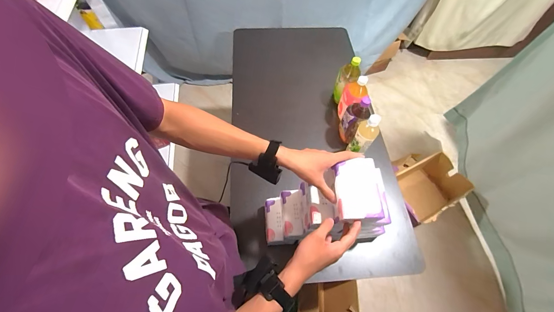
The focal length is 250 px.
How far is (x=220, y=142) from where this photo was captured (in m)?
0.466

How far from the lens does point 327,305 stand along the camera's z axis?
3.752 ft

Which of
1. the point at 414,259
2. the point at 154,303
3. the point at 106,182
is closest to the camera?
the point at 154,303

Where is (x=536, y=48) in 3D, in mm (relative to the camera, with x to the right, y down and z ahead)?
(1185, -492, 1121)

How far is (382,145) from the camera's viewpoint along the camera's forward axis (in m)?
0.935

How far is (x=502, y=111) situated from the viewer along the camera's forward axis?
1.338 m

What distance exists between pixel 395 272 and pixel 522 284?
0.972 m

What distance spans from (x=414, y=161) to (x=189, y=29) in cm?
158.2

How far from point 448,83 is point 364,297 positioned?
5.888 ft

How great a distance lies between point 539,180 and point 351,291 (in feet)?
3.521

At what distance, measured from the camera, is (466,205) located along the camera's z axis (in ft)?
4.769

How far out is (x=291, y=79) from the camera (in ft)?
3.604

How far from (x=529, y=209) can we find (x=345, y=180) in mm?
1346

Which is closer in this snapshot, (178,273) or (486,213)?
(178,273)

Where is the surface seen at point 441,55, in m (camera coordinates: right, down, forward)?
(1.405, -0.861, 2.102)

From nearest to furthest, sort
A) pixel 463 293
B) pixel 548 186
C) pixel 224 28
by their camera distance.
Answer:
pixel 548 186
pixel 463 293
pixel 224 28

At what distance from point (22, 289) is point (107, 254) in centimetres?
6.0

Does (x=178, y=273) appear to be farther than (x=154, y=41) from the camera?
No

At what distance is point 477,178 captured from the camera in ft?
4.715

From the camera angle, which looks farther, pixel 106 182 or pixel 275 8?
pixel 275 8

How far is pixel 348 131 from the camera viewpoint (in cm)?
86.6

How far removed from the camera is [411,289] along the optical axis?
131.1 centimetres

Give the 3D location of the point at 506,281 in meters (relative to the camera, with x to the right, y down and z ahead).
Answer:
(1.170, 0.638, 1.253)
